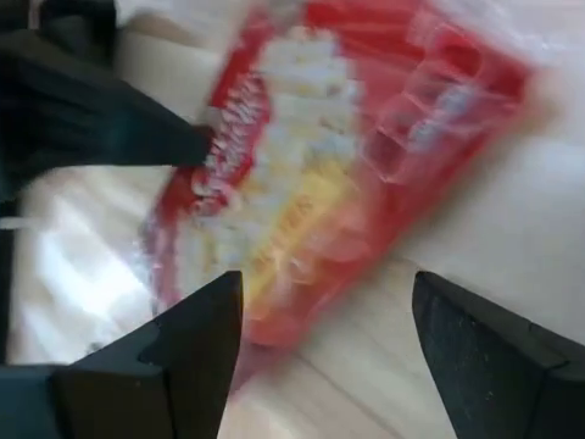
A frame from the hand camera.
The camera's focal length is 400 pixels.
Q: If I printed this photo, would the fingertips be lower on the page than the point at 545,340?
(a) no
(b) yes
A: a
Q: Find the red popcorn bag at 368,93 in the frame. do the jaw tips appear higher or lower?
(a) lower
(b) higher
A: a
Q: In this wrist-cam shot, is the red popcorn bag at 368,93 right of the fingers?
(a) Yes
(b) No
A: a
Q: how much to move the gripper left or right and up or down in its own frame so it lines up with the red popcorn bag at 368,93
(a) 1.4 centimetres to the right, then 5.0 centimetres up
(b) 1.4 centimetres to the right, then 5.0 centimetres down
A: a
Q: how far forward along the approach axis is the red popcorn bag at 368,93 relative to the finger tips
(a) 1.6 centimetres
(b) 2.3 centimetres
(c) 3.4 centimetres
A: c
